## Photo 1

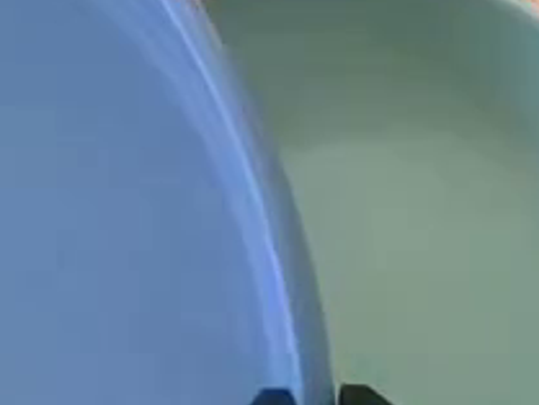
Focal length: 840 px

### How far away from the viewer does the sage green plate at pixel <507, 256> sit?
0.209 m.

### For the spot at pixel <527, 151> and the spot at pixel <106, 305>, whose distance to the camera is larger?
The spot at pixel <527, 151>.

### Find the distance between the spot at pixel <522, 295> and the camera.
0.204 m.

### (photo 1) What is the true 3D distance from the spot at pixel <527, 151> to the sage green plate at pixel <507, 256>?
0.026 m.

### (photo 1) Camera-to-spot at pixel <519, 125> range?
0.210 m.

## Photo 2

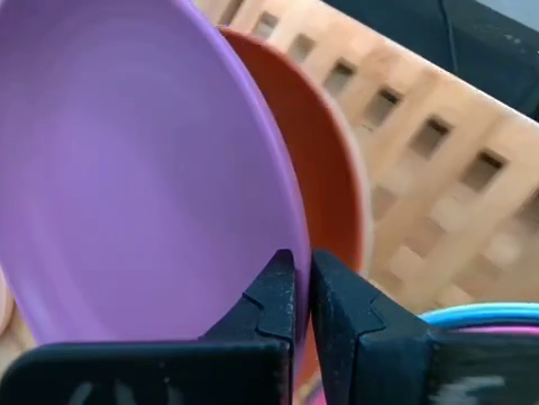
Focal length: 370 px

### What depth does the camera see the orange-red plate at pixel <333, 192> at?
0.154 m.

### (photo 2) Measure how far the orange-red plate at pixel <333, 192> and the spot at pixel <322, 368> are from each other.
0.083 m.

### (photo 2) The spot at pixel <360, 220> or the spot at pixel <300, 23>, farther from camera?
The spot at pixel <300, 23>.

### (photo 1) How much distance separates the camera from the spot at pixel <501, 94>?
0.211 m.

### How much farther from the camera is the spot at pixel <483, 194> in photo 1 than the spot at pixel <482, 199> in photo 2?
0.056 m.

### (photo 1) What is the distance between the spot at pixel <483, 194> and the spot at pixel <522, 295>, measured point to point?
0.028 m.

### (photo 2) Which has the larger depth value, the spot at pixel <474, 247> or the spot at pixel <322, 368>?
The spot at pixel <474, 247>.

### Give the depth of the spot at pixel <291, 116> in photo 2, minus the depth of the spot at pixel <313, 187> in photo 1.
-0.074 m.

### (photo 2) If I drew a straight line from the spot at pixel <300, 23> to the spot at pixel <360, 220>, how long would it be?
0.115 m.

